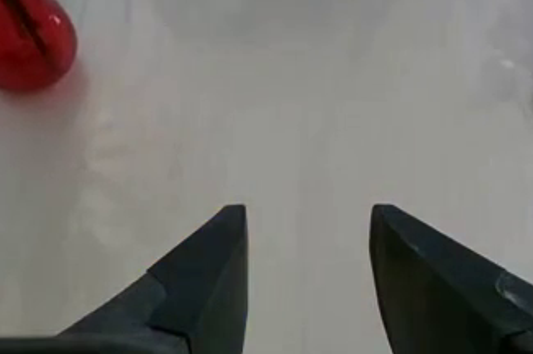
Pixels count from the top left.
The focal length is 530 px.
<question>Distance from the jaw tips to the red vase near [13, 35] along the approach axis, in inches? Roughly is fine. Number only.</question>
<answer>9</answer>
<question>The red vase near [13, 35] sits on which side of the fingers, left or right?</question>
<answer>left</answer>
